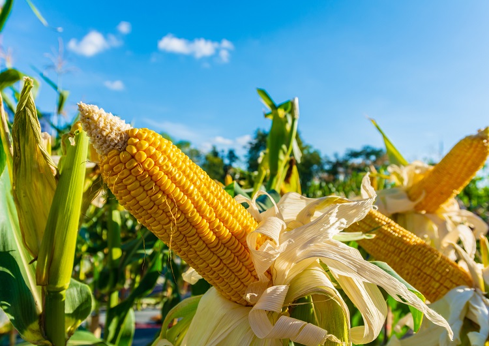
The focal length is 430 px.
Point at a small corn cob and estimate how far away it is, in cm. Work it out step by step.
Pixel: (175, 201)
Edge pixels: (81, 103), (253, 281)
Size in the image = sqrt((253 - 81)^2 + (281 - 103)^2) = 248 px
Physical size: about 17.0 cm
Depth = focal length * physical size / size in the image = 430 * 17.0 / 248 = 29.5 cm
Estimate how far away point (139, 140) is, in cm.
27.5
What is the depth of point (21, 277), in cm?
34.9
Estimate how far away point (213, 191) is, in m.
0.312
